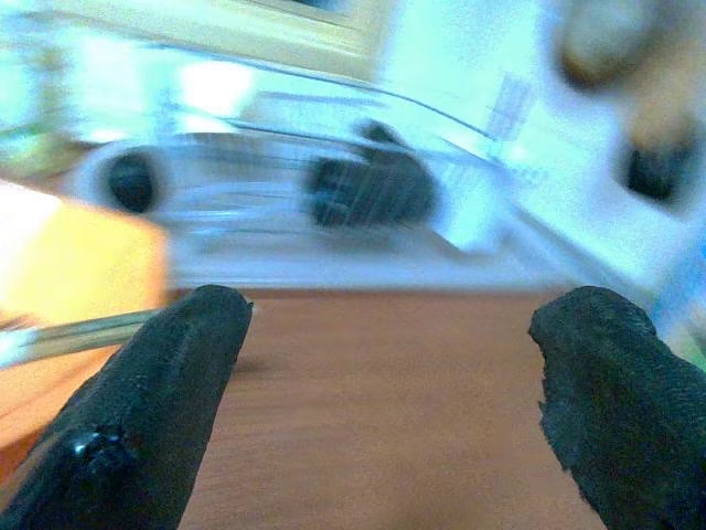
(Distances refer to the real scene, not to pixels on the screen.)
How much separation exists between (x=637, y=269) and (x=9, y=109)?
0.629 meters

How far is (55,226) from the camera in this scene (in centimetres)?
25.7

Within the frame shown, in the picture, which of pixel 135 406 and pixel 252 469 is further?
pixel 252 469

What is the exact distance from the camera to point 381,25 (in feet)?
2.073

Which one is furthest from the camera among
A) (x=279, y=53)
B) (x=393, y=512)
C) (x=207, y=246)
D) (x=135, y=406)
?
(x=279, y=53)

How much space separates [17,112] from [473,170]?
41.4 cm

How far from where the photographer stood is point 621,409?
0.069m

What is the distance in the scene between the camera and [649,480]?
63mm

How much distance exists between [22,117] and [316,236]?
0.923 ft

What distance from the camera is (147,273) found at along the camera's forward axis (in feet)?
0.772

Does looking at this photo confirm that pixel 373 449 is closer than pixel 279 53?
Yes

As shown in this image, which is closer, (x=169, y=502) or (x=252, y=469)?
(x=169, y=502)

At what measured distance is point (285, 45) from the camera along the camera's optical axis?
0.581 metres

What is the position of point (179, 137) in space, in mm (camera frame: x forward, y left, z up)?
(459, 179, 128)

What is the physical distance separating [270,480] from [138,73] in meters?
0.505

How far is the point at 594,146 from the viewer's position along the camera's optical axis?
0.513m

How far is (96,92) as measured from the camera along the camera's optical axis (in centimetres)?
50.7

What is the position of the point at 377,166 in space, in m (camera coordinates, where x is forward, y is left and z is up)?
(0.399, -0.024, 0.085)

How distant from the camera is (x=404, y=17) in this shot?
25.19 inches

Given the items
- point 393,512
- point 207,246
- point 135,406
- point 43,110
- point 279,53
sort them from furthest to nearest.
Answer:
point 279,53, point 43,110, point 207,246, point 393,512, point 135,406

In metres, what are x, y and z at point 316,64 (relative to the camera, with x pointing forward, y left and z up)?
(0.606, 0.049, 0.269)

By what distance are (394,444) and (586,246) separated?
397 mm

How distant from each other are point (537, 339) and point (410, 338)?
233mm
